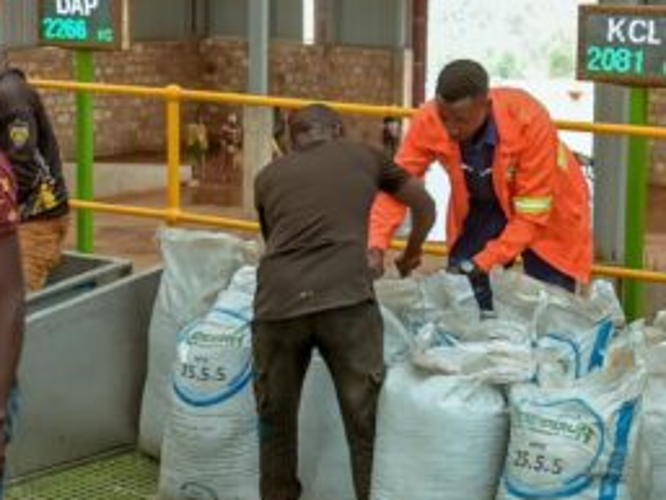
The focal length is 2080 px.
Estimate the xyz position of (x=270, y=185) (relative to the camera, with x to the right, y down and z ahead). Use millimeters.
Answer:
(-180, -188, 6029)

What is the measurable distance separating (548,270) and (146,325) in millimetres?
1435

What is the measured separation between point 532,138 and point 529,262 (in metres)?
0.48

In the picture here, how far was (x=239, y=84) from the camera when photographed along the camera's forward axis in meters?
31.7

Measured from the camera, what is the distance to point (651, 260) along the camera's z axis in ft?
69.9

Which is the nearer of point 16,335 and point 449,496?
point 16,335

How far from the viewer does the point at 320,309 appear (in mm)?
5912

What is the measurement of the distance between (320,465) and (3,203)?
2.02 metres

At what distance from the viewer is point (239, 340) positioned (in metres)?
6.50

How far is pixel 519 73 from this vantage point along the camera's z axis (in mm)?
29553

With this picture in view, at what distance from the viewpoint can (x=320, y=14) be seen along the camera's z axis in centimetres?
3036

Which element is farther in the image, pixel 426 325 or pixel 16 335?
pixel 426 325

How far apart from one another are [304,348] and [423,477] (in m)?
0.57

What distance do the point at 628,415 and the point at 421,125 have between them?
173 cm

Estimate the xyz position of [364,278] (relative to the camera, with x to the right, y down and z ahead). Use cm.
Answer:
(9, 8, 598)

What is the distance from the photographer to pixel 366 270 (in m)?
5.99

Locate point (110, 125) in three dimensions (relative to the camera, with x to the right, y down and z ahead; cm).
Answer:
(-326, -182, 3041)

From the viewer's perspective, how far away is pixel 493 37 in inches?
1152

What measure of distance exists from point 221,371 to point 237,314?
209 mm

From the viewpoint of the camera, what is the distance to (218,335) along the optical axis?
652cm
